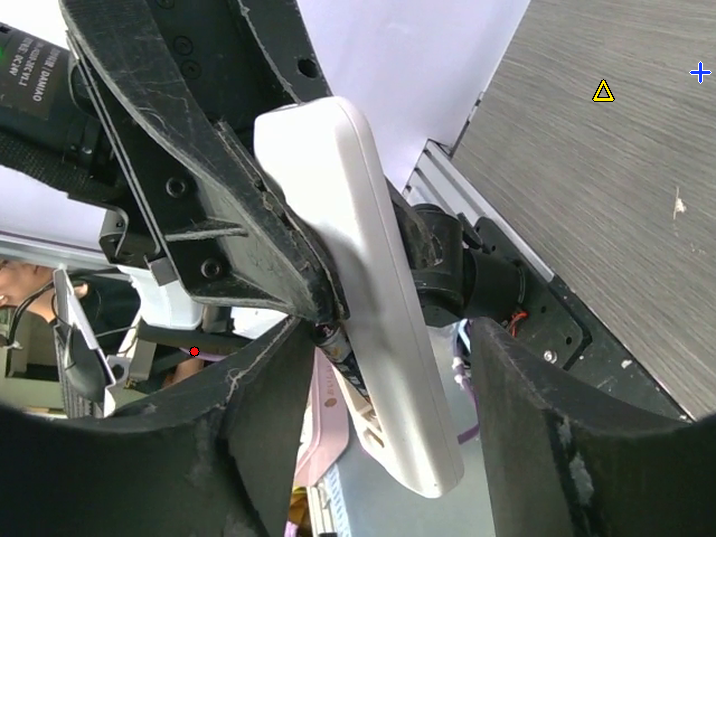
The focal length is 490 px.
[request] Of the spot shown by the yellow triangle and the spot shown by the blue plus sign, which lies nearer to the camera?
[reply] the spot shown by the blue plus sign
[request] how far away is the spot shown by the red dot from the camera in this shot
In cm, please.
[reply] ~51.7 centimetres
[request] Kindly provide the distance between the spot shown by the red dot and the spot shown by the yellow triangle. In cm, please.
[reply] ~46.6 centimetres
